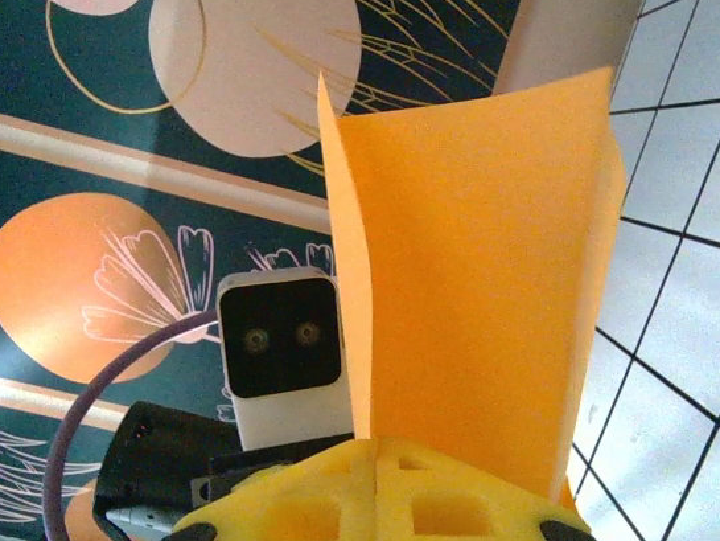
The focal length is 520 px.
Relative to the camera, the spot at (630,367) sits at a depth of 40.8 cm.
Relative to the camera, the spot at (398,1) sits at a depth of 60.3 cm.
Relative to the camera, the spot at (225,442) sits at a depth of 25.3 cm.
Relative to the camera, the spot at (441,533) sits at a depth of 7.1 cm.
Relative to the camera, the spot at (114,212) sits at a depth of 66.3 cm.
